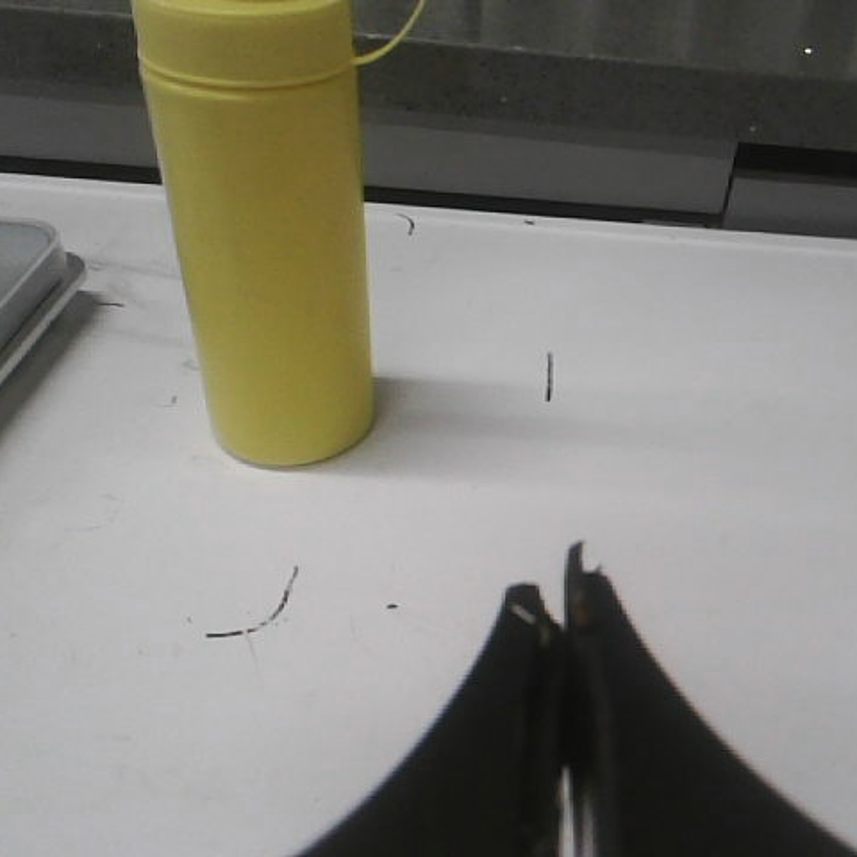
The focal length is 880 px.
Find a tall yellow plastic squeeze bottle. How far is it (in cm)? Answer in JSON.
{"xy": [250, 79], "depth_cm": 24.7}
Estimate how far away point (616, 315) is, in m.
0.443
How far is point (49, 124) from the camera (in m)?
0.499
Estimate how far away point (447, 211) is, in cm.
52.0
